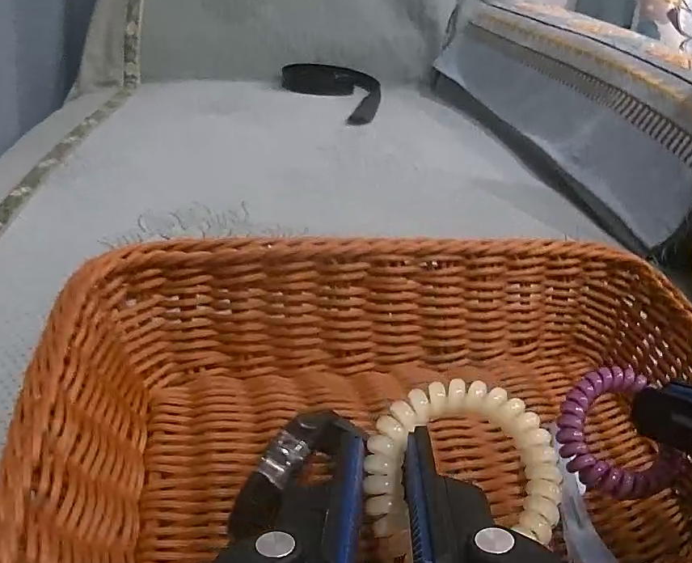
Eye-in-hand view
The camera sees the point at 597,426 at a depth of twenty-one centimetres.
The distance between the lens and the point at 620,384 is seventeen centimetres.
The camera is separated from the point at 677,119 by forty-two centimetres.
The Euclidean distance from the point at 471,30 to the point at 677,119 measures fifty-nine centimetres.
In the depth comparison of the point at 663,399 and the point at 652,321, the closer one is the point at 663,399.
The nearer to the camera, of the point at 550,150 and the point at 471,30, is the point at 550,150.
